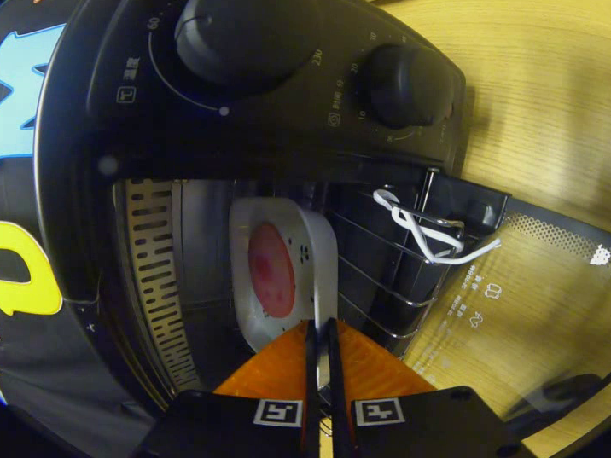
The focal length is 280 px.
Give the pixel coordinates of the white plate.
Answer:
[317, 240]

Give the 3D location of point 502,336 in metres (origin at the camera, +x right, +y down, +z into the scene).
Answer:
(0.108, 0.073, 0.113)

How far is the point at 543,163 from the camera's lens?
0.311 ft

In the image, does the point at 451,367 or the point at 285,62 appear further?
the point at 451,367

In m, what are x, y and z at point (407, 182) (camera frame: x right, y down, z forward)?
(0.045, -0.023, 0.115)

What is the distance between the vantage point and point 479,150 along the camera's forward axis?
12.7cm

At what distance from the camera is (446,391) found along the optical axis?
6.2 centimetres

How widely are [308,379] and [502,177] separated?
0.474ft

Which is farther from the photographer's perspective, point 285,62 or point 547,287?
point 547,287

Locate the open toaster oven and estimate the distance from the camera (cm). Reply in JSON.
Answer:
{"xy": [129, 154], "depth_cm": 5.9}

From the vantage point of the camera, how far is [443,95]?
0.267 ft

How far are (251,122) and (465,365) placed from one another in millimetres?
187

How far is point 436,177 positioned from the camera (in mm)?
115

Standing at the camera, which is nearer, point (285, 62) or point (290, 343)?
point (285, 62)

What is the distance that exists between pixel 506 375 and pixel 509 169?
0.140m

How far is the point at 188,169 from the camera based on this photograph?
69mm

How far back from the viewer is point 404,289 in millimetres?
134

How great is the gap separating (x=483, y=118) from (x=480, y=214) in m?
0.075

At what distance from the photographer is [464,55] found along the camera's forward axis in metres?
0.119
